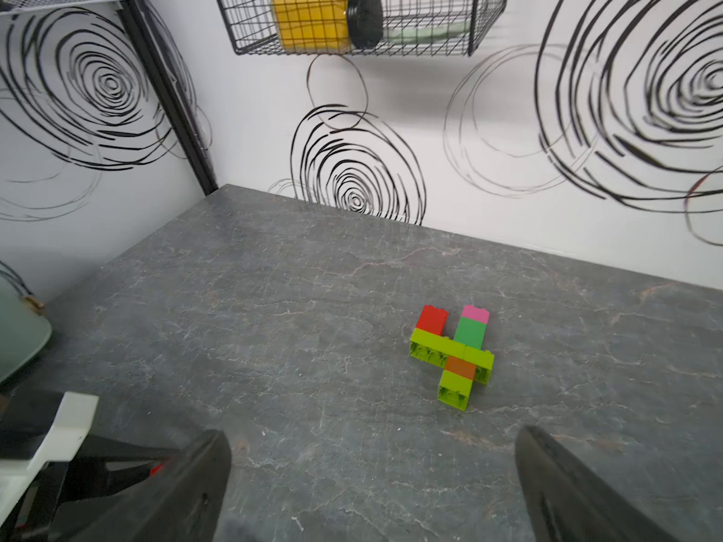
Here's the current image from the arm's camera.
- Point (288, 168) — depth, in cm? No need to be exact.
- about 68 centimeters
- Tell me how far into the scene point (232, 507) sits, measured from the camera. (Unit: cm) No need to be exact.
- about 30 centimeters
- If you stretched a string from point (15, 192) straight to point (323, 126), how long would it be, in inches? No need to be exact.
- about 21 inches
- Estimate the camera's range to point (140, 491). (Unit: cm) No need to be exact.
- about 7 centimeters
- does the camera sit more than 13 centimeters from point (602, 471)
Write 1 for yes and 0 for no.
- 1
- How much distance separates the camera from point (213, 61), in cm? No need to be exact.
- about 63 centimeters
